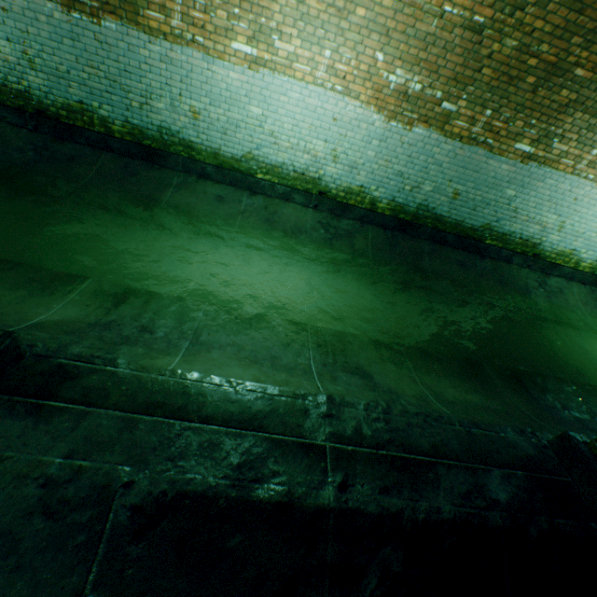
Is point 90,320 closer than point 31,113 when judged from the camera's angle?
Yes

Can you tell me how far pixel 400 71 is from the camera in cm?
462

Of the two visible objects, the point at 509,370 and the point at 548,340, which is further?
the point at 548,340

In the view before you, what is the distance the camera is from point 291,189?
18.7ft

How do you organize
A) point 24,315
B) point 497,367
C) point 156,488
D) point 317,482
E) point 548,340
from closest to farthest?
point 156,488 < point 317,482 < point 24,315 < point 497,367 < point 548,340

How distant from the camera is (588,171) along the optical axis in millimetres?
5523

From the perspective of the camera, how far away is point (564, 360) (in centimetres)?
498

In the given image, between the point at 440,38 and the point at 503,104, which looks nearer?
the point at 440,38

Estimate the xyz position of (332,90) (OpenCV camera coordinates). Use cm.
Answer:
(55, -335, 480)

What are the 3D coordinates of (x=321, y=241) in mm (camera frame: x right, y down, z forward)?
(423, -1062, 5527)

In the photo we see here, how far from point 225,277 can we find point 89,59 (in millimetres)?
4065

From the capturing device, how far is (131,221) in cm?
463

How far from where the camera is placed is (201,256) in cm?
442

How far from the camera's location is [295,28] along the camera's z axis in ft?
14.2

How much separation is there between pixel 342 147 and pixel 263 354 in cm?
415

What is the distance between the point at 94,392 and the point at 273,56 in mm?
5101

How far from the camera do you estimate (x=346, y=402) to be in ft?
8.29

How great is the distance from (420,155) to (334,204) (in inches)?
68.4

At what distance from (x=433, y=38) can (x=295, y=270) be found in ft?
12.7

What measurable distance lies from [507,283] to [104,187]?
7.88 metres

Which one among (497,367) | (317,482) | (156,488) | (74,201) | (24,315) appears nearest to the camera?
(156,488)

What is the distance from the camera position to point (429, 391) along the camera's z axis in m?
3.23

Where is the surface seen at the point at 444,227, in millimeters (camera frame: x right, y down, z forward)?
(3060, -1496, 6258)
